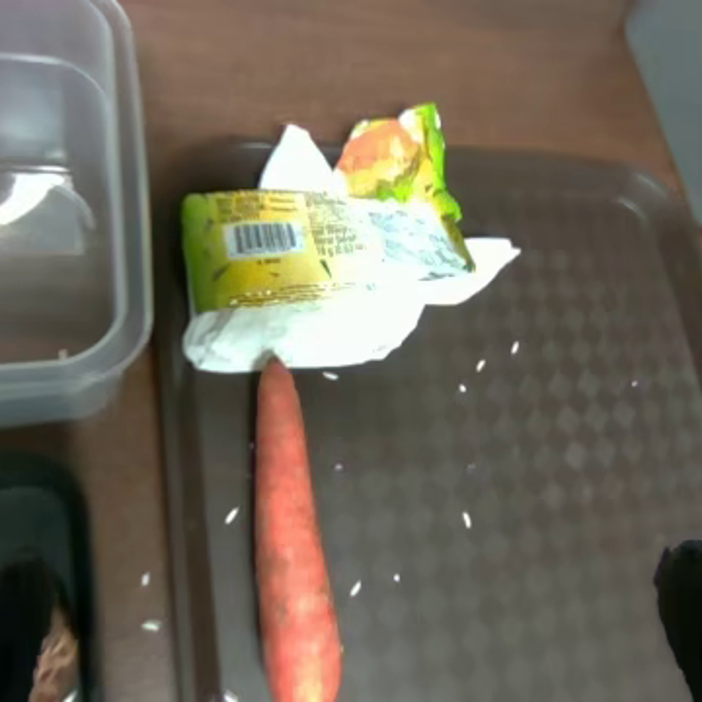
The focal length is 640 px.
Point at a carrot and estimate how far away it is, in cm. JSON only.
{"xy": [297, 597], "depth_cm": 23.0}
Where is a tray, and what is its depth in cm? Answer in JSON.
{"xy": [517, 474], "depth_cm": 30.1}
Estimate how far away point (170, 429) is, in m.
0.257
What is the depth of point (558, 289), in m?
0.340
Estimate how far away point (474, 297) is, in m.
0.322
